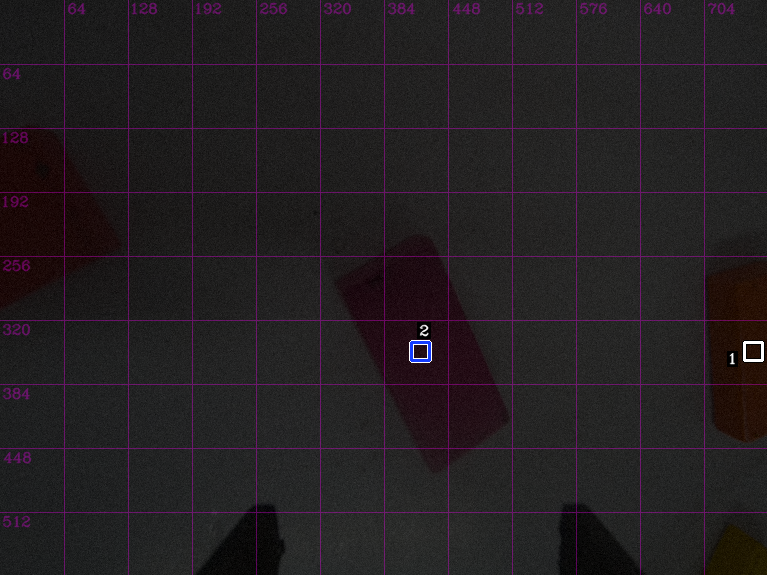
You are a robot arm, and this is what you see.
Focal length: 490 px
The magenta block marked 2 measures twenty-nine millimetres across.
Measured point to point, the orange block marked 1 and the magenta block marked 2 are one hundred thirty-two millimetres apart.
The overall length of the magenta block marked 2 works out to sixty-one millimetres.
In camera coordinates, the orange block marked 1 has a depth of one hundred eighty-two millimetres.
